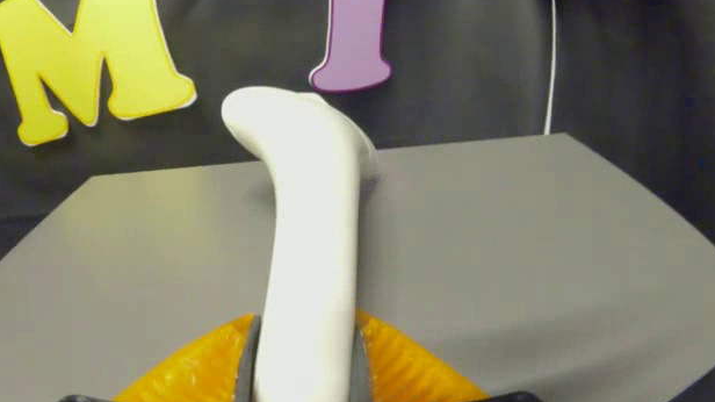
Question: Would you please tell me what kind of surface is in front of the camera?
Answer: It is a plain, flat grey surface, like a tabletop.

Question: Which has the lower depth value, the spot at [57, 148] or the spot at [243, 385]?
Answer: the spot at [243, 385]

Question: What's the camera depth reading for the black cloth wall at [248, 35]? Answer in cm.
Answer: approximately 49.2 cm

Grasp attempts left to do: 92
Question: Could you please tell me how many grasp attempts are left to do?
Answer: 92 grasp attempts

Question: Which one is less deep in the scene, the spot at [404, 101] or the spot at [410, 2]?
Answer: the spot at [410, 2]

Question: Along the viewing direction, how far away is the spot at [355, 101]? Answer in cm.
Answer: approximately 59.4 cm

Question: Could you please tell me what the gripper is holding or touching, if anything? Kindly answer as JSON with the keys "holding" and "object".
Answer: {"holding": true, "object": "long, smooth white object with a curved end"}

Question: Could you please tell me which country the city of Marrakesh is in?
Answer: Marrakesh is in Morocco.

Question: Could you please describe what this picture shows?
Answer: A gripper with orange fingers holds a long, smooth white object with a curved end above a grey surface, with a yellow letter M and part of a purple shape against a dark backdrop.

